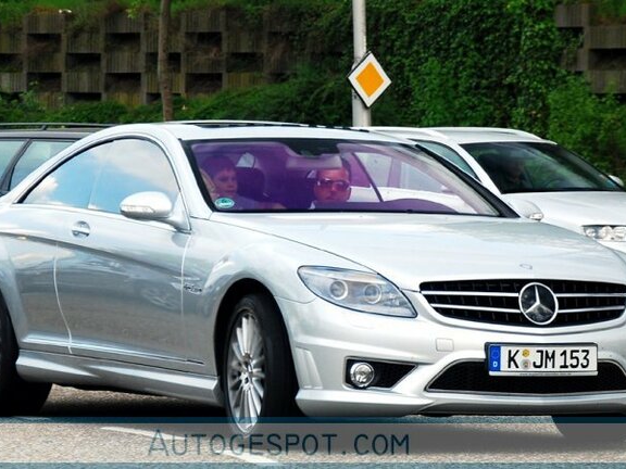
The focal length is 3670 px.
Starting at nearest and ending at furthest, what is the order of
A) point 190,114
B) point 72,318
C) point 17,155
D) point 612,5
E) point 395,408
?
point 395,408 < point 72,318 < point 17,155 < point 612,5 < point 190,114

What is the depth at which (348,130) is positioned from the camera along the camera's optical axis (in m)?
19.7

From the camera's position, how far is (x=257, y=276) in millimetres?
16283

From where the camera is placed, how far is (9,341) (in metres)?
19.9

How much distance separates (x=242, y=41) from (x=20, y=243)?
180 feet

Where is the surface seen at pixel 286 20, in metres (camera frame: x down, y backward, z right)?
(-4.33, -74.05, -0.54)

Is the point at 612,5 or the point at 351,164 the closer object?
the point at 351,164

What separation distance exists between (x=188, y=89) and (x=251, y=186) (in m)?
59.2

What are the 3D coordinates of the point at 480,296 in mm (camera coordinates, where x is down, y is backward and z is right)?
(271, -15951, 729)

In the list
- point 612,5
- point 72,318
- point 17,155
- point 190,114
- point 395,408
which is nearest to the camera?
point 395,408

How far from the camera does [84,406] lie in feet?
68.6

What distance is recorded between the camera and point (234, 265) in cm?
1666

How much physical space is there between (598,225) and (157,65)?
4853 cm

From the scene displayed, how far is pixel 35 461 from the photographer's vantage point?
15863 millimetres

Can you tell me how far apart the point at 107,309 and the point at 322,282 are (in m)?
2.89

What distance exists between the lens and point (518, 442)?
17483mm

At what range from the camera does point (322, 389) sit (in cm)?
1581

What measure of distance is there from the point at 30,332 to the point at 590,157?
3027cm

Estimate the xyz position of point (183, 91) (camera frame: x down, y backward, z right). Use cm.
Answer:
(-300, -7699, -272)

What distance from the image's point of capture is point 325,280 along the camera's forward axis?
15893 mm

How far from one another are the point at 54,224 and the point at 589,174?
47.0 feet

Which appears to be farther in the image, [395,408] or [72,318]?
[72,318]

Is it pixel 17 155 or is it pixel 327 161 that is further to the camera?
pixel 17 155
